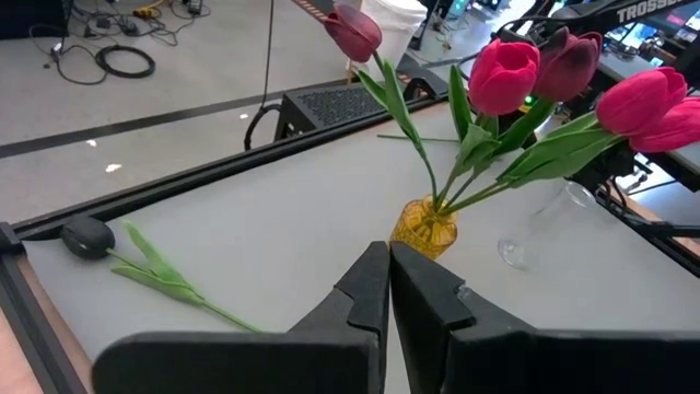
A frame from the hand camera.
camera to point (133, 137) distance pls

1608 mm

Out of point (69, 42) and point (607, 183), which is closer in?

point (607, 183)

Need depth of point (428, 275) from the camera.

81 mm

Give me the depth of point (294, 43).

2873 mm

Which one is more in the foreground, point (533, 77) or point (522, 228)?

point (533, 77)

